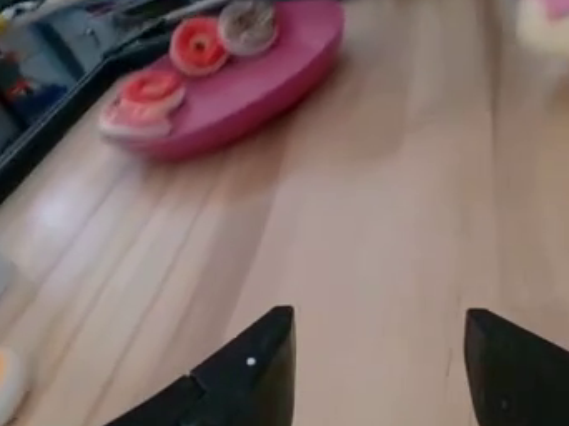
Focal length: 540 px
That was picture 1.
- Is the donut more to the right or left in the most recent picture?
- left
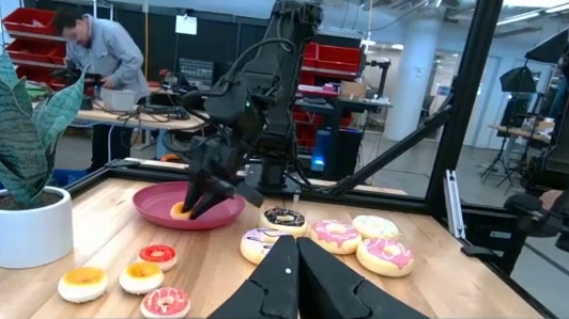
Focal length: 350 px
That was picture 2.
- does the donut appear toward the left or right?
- right
